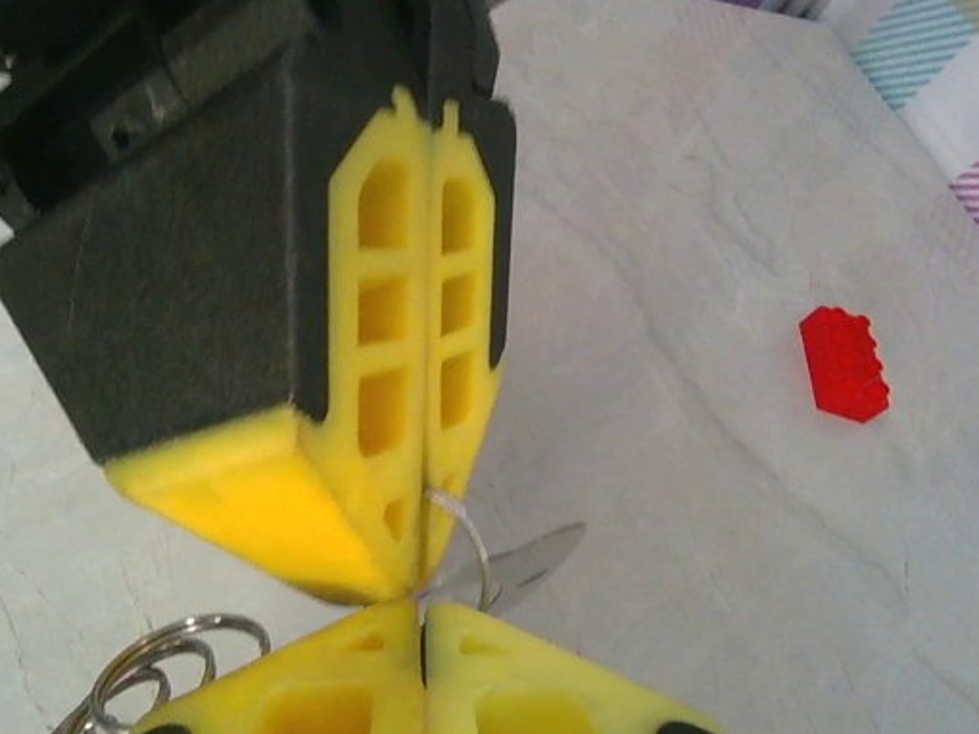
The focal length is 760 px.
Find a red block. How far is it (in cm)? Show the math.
Location: (843, 366)
Edges: (833, 305), (858, 422)
Size in the image = sqrt((858 - 833)**2 + (422 - 305)**2) = 120 px
Actual size ~ 6.9 cm
Depth = focal length * actual size / size in the image = 760 * 6.9 / 120 = 43.7 cm
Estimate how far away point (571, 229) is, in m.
0.44
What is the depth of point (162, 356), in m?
0.08
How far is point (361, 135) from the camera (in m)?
0.08
